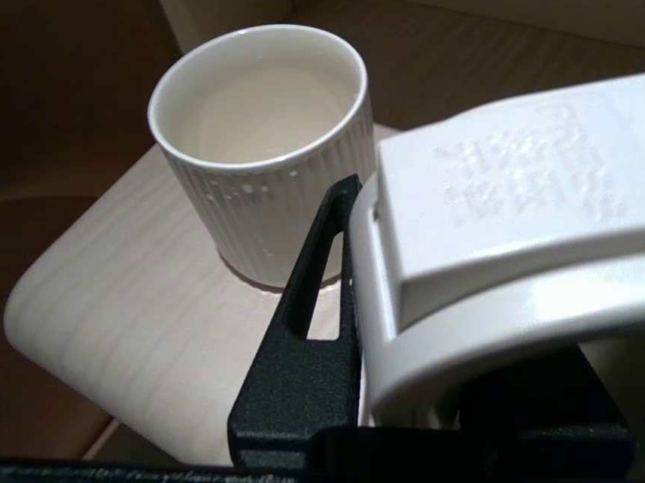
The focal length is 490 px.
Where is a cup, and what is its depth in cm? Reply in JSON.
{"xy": [260, 113], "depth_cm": 26.9}
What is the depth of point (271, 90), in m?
0.27
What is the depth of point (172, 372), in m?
0.26
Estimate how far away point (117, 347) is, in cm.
26.6
